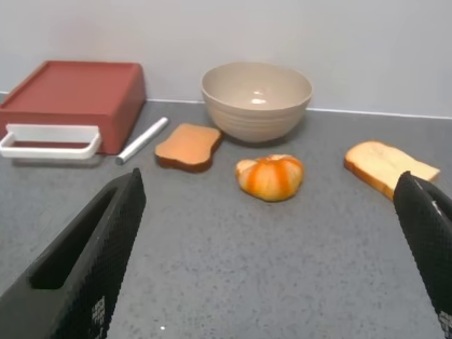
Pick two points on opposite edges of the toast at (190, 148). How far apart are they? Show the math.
Physical size: about 9.1 cm
Opposite edges: (161, 143), (213, 152)
Apparent size = sqrt((213 - 161)^2 + (152 - 143)^2) = 53 px
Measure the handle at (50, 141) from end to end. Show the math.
Physical size: about 15.7 cm
Opposite edges: (0, 140), (100, 142)
Apparent size = sqrt((100 - 0)^2 + (142 - 140)^2) = 100 px
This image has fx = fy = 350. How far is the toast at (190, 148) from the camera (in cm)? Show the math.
Depth = focal length * physical size / apparent size = 350 * 9.1 / 53 = 60.1 cm
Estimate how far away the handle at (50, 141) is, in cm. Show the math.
Depth = focal length * physical size / apparent size = 350 * 15.7 / 100 = 55.0 cm
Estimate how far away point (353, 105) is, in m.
0.74
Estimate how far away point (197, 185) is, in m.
0.55
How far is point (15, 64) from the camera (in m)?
0.72
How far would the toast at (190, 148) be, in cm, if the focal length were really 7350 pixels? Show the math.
Depth = focal length * physical size / apparent size = 7350 * 9.1 / 53 = 1262.0 cm
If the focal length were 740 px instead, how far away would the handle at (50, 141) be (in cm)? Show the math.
Depth = focal length * physical size / apparent size = 740 * 15.7 / 100 = 116.2 cm
